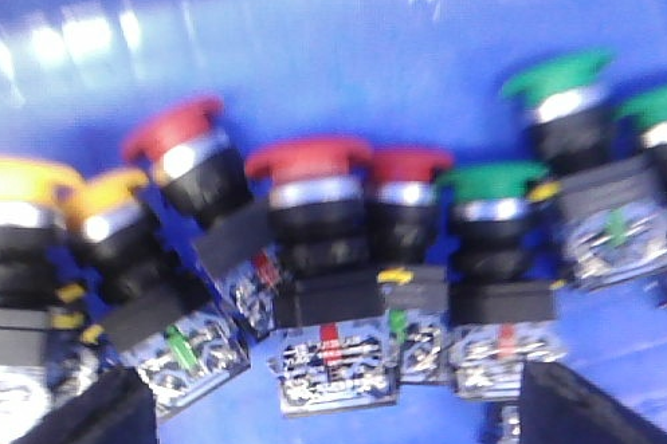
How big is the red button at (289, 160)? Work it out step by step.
Real span ≈ 3.7 cm
Edge pixels: (245, 168), (370, 148)
Span in pixels = √((370 - 245)² + (168 - 148)²) = 127 px
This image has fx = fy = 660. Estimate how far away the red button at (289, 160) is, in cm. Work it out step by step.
Depth = focal length × real span / span in pixels = 660 × 3.7 / 127 = 19.2 cm
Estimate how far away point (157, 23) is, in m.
0.236
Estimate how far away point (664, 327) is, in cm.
24.8
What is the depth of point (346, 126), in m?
0.241
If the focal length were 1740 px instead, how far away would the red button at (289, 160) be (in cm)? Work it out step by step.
Depth = focal length × real span / span in pixels = 1740 × 3.7 / 127 = 50.7 cm
